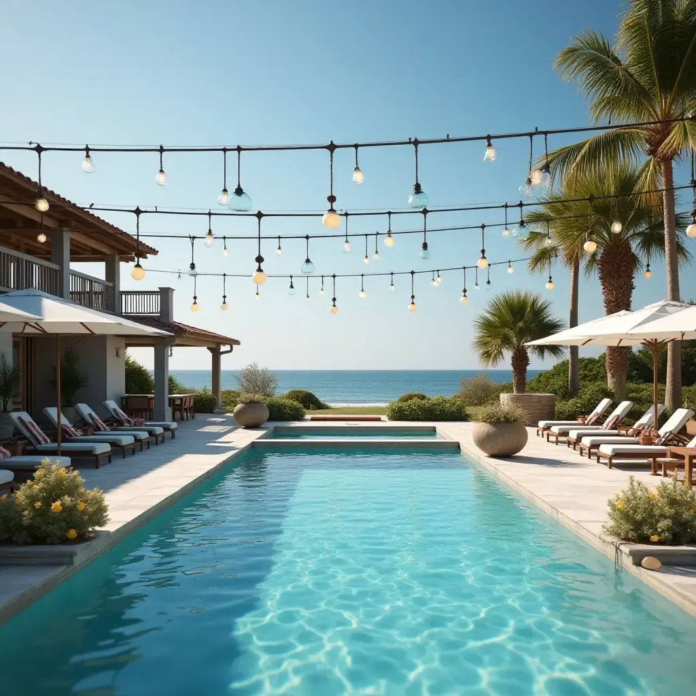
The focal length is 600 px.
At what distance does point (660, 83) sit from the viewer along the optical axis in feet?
48.4

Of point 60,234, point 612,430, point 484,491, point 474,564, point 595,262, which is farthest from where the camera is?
point 595,262

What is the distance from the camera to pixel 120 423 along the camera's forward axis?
15.7 metres

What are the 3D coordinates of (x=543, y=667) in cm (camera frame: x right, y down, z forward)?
(136, 223, 420)

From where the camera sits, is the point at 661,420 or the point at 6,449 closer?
the point at 6,449

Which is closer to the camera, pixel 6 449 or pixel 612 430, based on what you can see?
pixel 6 449

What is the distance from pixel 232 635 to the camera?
15.3 feet

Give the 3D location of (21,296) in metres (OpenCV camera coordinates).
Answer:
(-5.69, -0.91, 10.47)

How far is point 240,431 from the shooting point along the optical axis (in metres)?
17.2

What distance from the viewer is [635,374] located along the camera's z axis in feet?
87.8

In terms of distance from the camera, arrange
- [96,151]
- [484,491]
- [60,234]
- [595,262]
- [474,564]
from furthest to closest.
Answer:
[595,262], [60,234], [484,491], [96,151], [474,564]

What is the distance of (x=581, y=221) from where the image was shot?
18.8 m

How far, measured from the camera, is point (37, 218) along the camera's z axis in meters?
15.5

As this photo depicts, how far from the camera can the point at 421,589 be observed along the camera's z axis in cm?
560

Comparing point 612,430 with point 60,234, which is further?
point 60,234

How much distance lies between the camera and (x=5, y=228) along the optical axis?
15.8 meters

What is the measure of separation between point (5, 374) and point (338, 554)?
1049 cm

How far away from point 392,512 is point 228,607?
3621 mm

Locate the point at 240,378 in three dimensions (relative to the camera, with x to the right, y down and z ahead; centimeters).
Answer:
(-504, 145, 2814)

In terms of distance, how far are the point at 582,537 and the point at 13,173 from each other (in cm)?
1209

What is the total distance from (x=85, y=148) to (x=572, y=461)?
9.84 m

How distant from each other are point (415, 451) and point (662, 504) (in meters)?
8.72

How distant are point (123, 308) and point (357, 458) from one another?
11.5 metres
